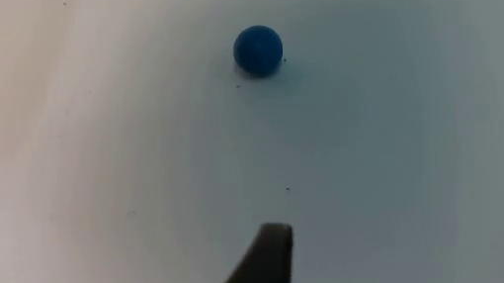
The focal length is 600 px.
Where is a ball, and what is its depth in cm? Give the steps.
Location: (258, 48)
Edge pixels: (257, 26), (257, 76)
Size in pixels = 76 - 26 = 50 px
True size ~ 4.4 cm
Distance from the camera = focal length * true size / size in pixels = 600 * 4.4 / 50 = 52.8 cm
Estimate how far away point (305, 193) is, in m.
0.454
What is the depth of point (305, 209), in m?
0.445
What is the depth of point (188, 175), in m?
0.475
